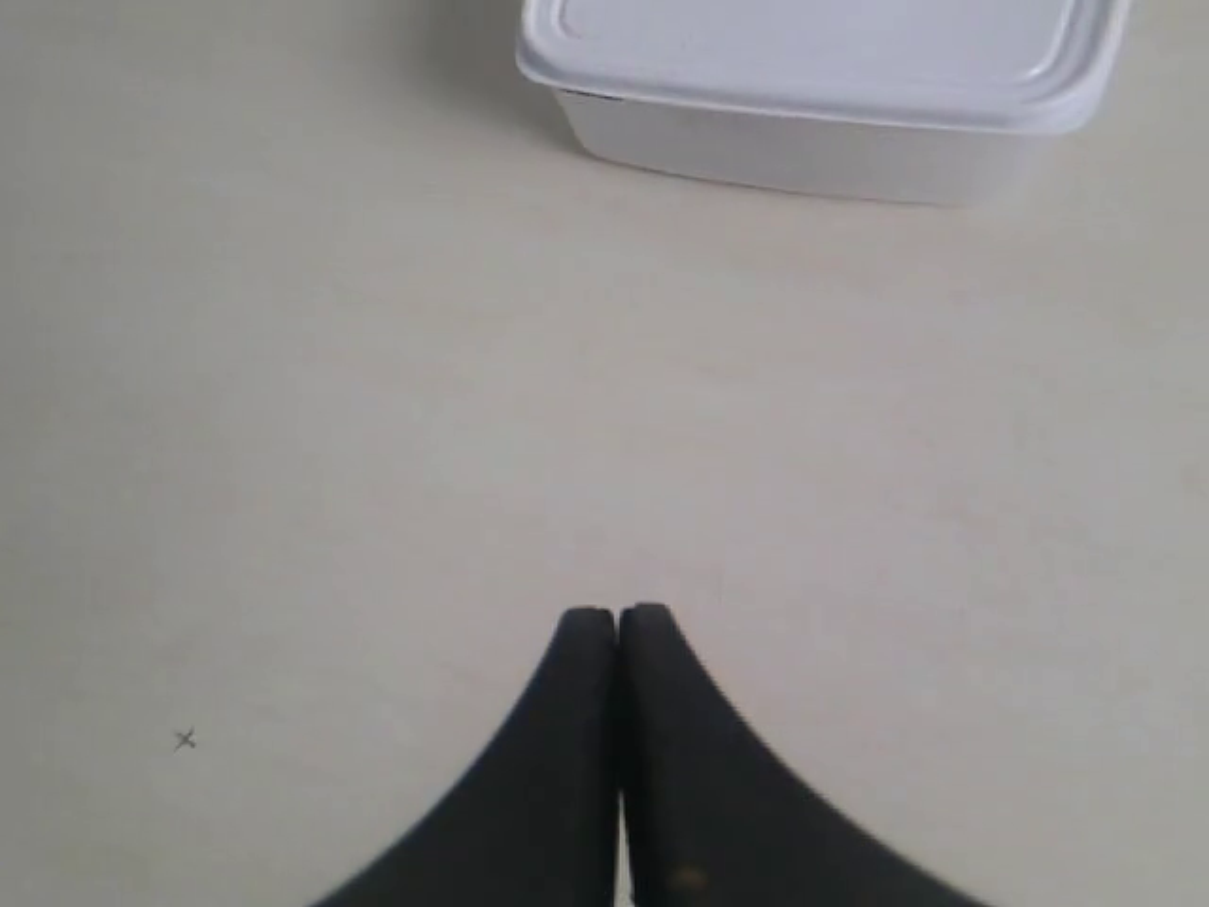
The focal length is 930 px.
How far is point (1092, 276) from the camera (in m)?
0.334
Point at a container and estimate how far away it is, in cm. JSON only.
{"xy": [822, 87], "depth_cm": 30.7}
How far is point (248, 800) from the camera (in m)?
0.339
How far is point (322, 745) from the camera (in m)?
0.340
